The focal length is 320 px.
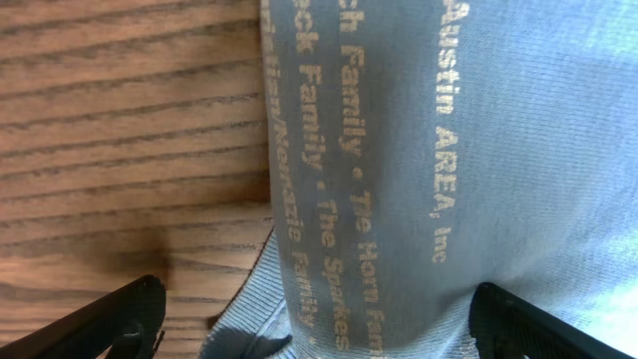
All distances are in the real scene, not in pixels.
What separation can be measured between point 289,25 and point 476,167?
0.187ft

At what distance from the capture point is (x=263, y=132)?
3.43 inches

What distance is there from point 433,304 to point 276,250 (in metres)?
0.048

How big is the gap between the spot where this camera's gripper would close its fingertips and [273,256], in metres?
0.017

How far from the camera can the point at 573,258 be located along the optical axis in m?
0.091

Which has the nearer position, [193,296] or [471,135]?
[471,135]

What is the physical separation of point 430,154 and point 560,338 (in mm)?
46

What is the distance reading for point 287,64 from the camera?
0.076 m

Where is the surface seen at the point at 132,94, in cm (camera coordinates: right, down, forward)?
(-4.9, -2.2, 8.3)

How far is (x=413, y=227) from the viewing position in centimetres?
8.5

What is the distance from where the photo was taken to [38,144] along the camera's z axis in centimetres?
8.7

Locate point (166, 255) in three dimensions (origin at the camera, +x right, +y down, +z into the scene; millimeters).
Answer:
(-46, 23, 97)

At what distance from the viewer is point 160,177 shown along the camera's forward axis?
9.0 centimetres

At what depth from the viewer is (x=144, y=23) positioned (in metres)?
0.079

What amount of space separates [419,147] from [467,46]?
0.081 ft

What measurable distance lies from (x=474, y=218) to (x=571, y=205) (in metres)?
0.027

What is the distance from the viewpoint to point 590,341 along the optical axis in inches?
2.42

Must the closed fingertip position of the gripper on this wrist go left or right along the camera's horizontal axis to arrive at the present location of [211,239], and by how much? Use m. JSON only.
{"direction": "left", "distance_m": 0.031}

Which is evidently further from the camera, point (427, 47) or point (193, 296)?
point (193, 296)

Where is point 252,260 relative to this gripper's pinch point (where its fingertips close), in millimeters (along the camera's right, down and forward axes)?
(-20, -9, 3)

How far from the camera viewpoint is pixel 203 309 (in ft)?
0.338

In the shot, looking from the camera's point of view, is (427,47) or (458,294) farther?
(458,294)

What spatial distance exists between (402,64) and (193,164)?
0.060 m

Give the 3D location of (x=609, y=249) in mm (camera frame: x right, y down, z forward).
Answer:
(81, 20, 90)
